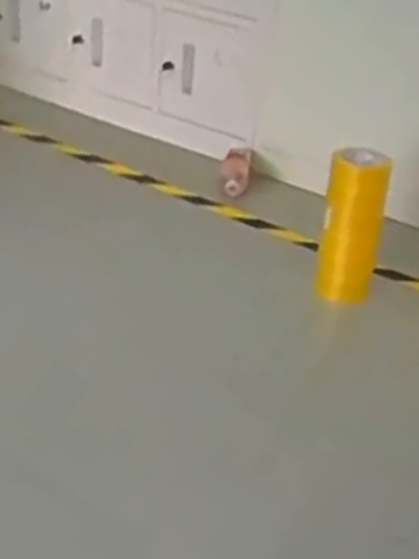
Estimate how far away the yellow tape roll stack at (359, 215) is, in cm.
160.8
